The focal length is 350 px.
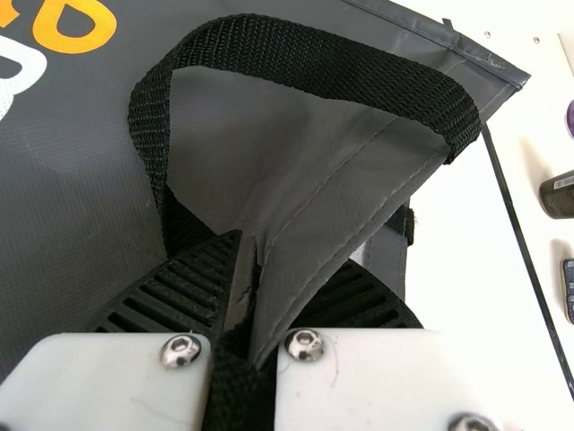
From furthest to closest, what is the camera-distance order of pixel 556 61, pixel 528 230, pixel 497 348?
1. pixel 556 61
2. pixel 528 230
3. pixel 497 348

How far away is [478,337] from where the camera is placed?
406 mm

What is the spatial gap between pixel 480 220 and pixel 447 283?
0.348 ft

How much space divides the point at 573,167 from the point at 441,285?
1.236ft

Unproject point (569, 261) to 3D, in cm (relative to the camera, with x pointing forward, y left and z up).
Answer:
(49.9, -40.7, -7.5)

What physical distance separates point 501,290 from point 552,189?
0.594 feet

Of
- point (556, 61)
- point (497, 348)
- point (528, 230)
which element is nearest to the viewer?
point (497, 348)

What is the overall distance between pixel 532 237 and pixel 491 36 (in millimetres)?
327

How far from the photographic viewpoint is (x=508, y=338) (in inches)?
16.80

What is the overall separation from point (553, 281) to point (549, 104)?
11.95 inches

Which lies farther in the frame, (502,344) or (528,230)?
(528,230)

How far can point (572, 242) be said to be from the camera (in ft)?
1.72

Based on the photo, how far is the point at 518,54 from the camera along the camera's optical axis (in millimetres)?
581

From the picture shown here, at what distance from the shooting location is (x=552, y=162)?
0.55 m

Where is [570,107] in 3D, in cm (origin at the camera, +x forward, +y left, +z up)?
(60.0, -49.1, 17.7)

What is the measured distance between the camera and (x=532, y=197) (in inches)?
20.03

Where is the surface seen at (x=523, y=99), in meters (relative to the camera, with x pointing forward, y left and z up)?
(0.557, -0.380, 0.178)

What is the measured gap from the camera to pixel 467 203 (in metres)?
0.45

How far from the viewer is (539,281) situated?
474mm

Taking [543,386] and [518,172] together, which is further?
[518,172]

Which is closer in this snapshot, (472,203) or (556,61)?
(472,203)

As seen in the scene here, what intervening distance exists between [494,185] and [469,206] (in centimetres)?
6.7

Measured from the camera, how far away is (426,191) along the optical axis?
423 millimetres
